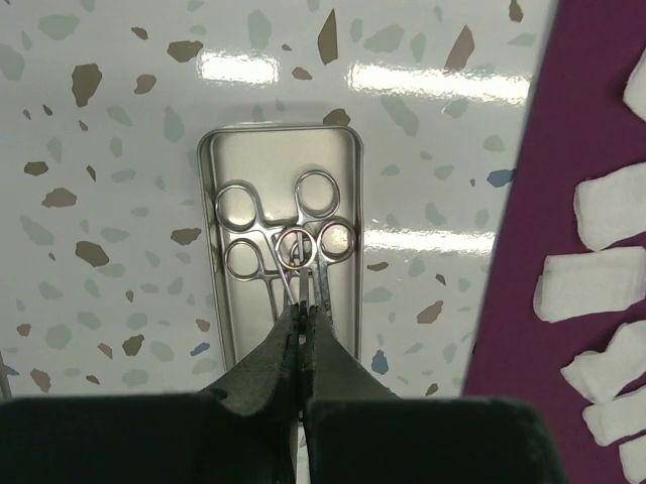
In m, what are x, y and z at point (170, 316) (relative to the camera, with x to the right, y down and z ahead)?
(-0.108, 0.048, 0.266)

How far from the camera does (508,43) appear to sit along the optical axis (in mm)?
218

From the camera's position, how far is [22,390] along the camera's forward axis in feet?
0.923

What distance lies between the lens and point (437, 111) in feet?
0.753

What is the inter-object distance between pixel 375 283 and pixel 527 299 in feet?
0.355

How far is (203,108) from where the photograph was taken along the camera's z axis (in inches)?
8.76

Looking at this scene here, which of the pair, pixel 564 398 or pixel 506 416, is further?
pixel 564 398

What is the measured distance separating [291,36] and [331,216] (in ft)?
0.338

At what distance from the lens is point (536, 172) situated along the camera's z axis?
0.243m

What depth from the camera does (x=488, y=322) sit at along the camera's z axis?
0.279 m

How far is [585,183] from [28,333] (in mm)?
379

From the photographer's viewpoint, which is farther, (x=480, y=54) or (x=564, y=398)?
(x=564, y=398)

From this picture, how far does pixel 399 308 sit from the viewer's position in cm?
27.4

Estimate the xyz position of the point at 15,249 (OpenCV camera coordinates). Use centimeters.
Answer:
(-19.8, 0.3, 24.5)

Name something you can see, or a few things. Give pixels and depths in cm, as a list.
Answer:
- small metal tray (221,303): 26.5 cm

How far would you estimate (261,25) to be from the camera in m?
0.209

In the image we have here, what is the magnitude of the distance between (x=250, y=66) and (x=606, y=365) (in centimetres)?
32.2

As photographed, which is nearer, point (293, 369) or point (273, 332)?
point (293, 369)
